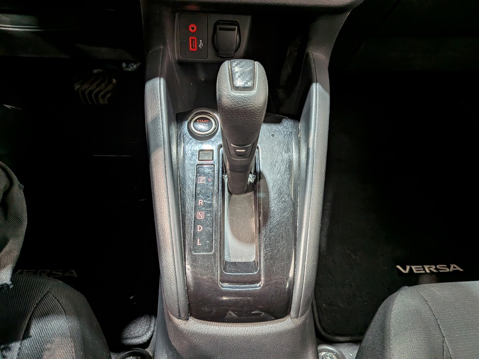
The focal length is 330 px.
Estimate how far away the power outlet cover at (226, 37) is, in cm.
45.8
